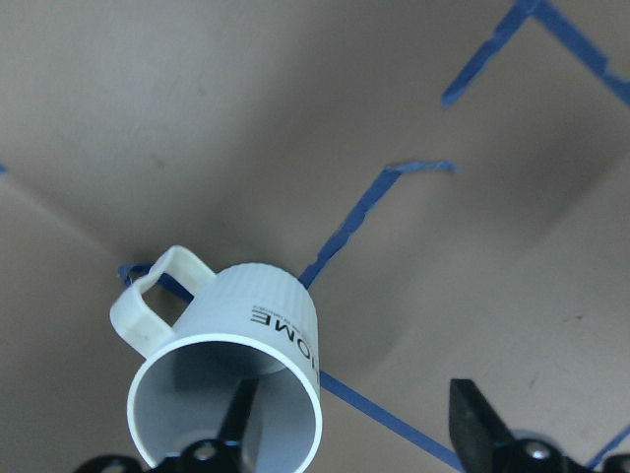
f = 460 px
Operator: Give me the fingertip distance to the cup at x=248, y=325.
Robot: 0.076 m
